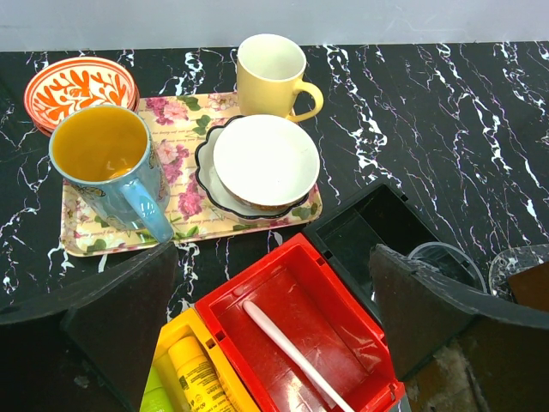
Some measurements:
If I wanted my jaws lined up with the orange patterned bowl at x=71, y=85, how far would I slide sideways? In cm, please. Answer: 24.9 to the left
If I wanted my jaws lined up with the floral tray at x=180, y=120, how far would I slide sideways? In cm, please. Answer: 13.1 to the left
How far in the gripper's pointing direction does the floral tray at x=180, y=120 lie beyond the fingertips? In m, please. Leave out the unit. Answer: 0.306
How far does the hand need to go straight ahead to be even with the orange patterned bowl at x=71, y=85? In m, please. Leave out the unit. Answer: 0.293
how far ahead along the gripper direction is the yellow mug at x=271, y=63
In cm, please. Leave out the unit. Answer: 32.6
